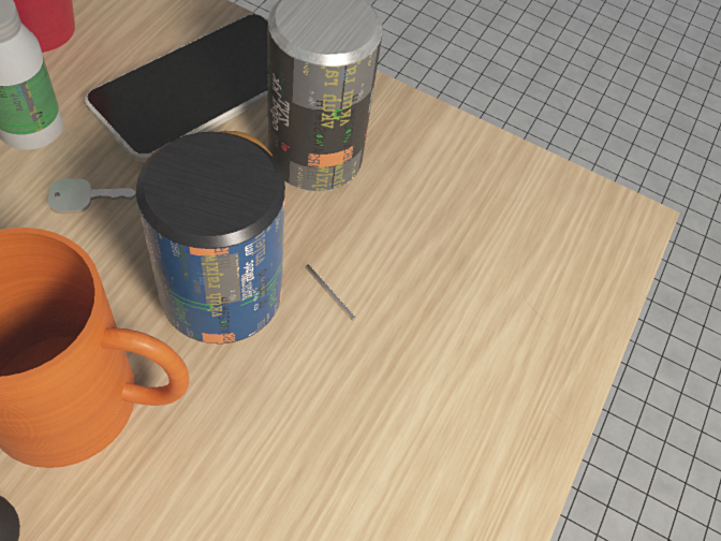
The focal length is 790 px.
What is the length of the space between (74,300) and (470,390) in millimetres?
230

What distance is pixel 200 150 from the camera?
0.41 metres

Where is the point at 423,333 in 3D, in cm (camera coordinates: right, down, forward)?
(3.9, 3.9, 48.7)

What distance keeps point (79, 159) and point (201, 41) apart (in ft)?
0.44

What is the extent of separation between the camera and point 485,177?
1.836ft

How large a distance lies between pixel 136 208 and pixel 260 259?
147mm

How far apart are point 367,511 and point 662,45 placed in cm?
178.3

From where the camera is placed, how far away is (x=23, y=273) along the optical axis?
39.7 centimetres

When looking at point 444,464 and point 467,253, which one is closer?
point 444,464

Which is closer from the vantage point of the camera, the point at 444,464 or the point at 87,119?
the point at 444,464

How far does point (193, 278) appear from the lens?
15.91 inches

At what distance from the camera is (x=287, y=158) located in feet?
1.68

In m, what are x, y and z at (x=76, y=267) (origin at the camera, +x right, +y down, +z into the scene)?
(-0.138, -0.001, 0.384)

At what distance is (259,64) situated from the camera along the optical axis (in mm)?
584

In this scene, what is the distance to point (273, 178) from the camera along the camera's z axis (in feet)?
1.31

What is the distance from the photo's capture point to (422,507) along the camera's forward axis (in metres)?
0.43
